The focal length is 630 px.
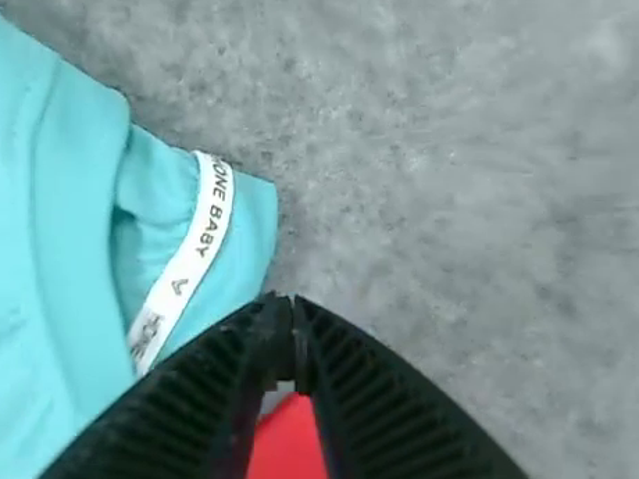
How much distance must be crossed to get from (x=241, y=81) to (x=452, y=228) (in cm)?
8.1

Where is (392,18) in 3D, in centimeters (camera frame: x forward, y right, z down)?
(18.1, 2.1, -6.4)

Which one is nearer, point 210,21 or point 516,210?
point 210,21

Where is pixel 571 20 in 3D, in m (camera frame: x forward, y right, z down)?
(0.193, 0.078, -0.068)

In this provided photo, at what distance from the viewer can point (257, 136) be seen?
182 mm

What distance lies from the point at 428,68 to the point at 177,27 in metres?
0.073

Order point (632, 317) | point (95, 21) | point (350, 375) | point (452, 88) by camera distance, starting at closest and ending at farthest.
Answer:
1. point (350, 375)
2. point (95, 21)
3. point (452, 88)
4. point (632, 317)

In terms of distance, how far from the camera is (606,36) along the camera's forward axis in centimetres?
19.7

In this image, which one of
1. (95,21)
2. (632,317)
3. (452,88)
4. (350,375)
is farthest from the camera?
(632,317)

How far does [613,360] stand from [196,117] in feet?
0.565

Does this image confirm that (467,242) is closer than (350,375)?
No

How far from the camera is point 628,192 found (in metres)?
0.214

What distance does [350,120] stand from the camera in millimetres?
186

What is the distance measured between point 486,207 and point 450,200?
0.013 meters

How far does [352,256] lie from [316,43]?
0.213 feet

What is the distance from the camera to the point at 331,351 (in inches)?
4.55

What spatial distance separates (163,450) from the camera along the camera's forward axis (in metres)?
0.091

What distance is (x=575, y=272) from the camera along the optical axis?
21.8cm

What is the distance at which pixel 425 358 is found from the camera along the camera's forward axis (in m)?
0.214

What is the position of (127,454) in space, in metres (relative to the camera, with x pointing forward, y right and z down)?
(0.090, -0.027, 0.030)

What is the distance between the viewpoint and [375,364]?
4.33 inches

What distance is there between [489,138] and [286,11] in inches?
2.91

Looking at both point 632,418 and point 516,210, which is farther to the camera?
point 632,418
